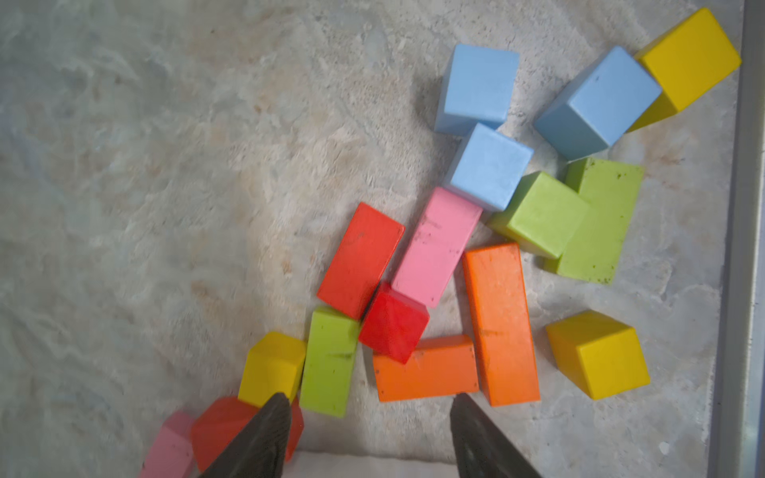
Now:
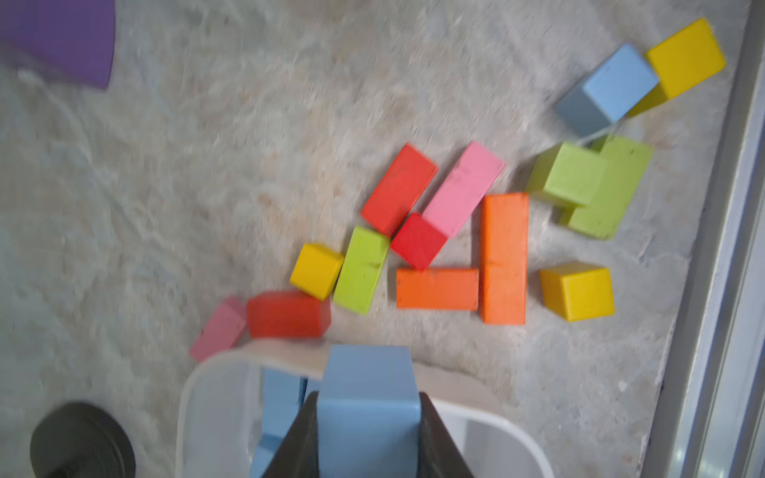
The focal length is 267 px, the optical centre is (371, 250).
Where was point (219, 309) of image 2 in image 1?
[161, 435]
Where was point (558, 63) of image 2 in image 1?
[531, 78]
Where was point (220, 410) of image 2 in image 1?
out of view
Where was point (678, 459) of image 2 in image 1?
out of view
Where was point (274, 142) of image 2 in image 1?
[200, 218]
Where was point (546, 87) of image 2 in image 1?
[520, 108]
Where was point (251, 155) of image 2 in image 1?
[174, 238]
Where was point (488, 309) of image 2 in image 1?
[493, 388]
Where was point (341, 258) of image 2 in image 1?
[303, 349]
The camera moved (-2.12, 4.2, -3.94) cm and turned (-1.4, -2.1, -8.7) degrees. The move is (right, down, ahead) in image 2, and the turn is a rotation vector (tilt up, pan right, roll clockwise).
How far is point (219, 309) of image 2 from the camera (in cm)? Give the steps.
Match in image 1: (161, 435)
Lens distortion: small, but non-square pixels can throw off triangulation
Depth by eye ≈ 22.2 cm
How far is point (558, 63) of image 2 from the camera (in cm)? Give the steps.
Match in image 1: (531, 78)
Lens distortion: small, but non-square pixels can throw off triangulation
Depth by eye ≈ 18.3 cm
